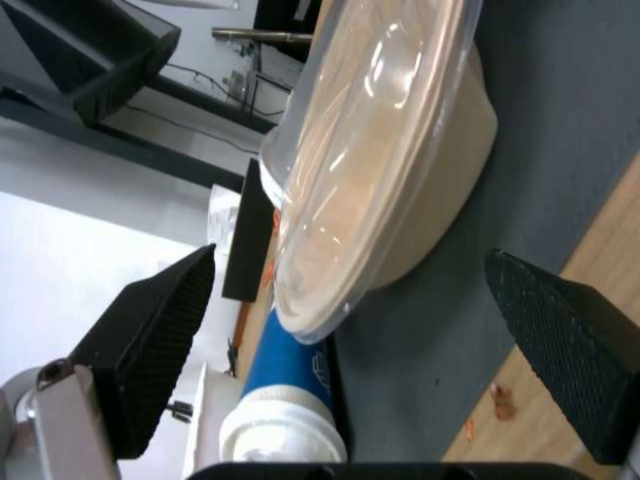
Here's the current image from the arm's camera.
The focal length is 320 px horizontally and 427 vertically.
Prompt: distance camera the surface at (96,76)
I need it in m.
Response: 0.722 m.

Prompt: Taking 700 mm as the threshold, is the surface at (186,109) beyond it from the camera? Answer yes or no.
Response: Yes.

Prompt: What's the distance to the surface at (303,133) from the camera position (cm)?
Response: 25.3 cm.

